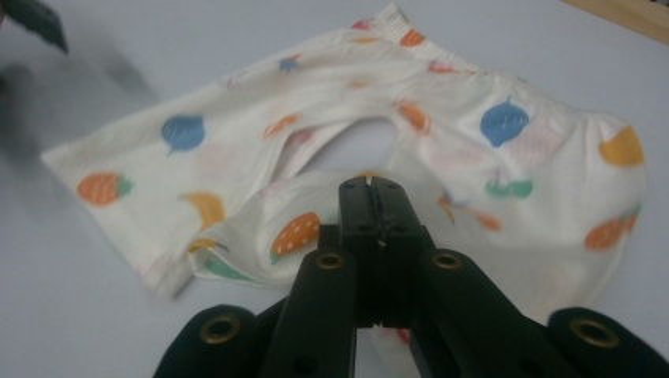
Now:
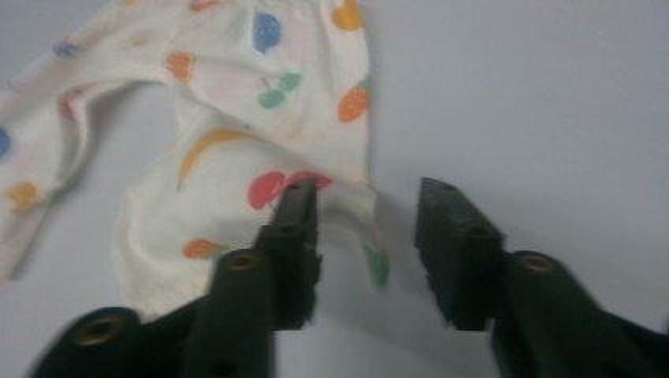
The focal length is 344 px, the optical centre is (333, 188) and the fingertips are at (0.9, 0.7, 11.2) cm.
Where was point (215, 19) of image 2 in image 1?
[454, 87]
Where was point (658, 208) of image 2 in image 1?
out of view
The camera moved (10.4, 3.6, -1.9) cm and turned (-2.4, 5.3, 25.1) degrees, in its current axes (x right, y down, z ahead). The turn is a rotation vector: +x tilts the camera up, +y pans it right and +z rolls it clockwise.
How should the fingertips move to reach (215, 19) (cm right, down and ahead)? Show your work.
In image 1: (454, 87)
Lens distortion: small
With the camera's turn undone = (454, 87) rotated by (2.4, -5.3, -25.1) degrees = (365, 39)
Disparity in x = 365 - 215 = 150 px
Pixels from centre = 365 - 333 = 32 px
Depth = (focal length * move right - pixels from centre * move ahead) / disparity = (344 * 10.4 - 32 * (-1.9)) / 150 = (3577.6 - (-60.8)) / 150 = 3638.4 / 150 = 24.3 cm
Right of the camera ~ -8.4 cm
Down from the camera ~ -12.1 cm
Offset = (right, down, depth) - fingertips = (-8.4, -12.1, 24.3) - (0.9, 0.7, 11.2) = (-9.3, -12.8, 13.1) cm
Would the fingertips close on that exact spot? no
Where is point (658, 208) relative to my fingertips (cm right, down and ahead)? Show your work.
In image 1: out of view, so can't triangulate
Depth by eye ~ 14.1 cm
Right of the camera = (x - centre x) * depth / focal length = (658 - 333) * 14.1 / 344 = 13.3 cm
Down from the camera = (y - centre y) * depth / focal length = (208 - 188) * 14.1 / 344 = 0.8 cm
Offset = (right, down, depth) - fingertips = (13.3, 0.8, 14.1) - (0.9, 0.7, 11.2) = (12.4, 0.1, 2.9) cm
Would the fingertips close on that exact spot? no
